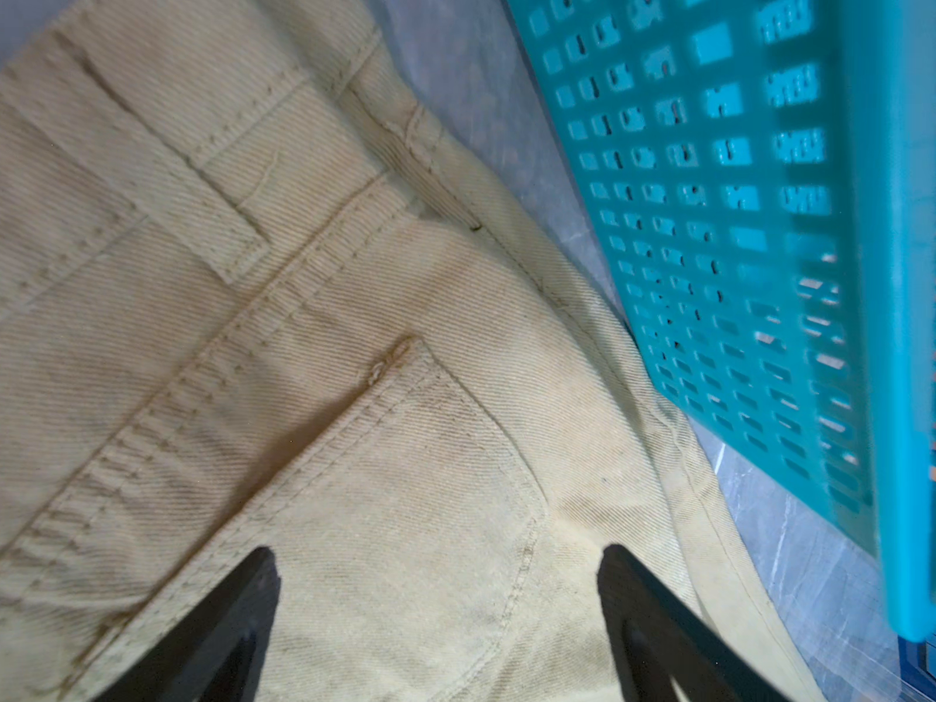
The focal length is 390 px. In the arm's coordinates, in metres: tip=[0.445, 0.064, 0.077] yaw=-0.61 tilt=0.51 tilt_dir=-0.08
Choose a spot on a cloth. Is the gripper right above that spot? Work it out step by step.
Cloth: at (245, 327)
Going straight down, the gripper lands at: (379, 463)
Error right in the picture ~ -0.039 m
Error up in the picture ~ 0.049 m
Picture right, in the arm's axes = (cos(yaw), sin(yaw)) = (cos(-0.61), sin(-0.61)) = (0.820, -0.573)
Picture up, in the arm's axes = (-sin(yaw), cos(yaw)) = (0.573, 0.820)
Move = error right * picture right + error up * picture up = -0.039 * (0.820, -0.573) + 0.049 * (0.573, 0.820) = (-0.004, 0.063) m
New position = tip + move = (0.445, 0.064) + (-0.004, 0.063) = (0.441, 0.127) m
Distance to move = sqrt((-0.004)**2 + 0.063**2) = 0.063 m
Lined up (within 0.02 m)? 0.063 >= 0.02, so no
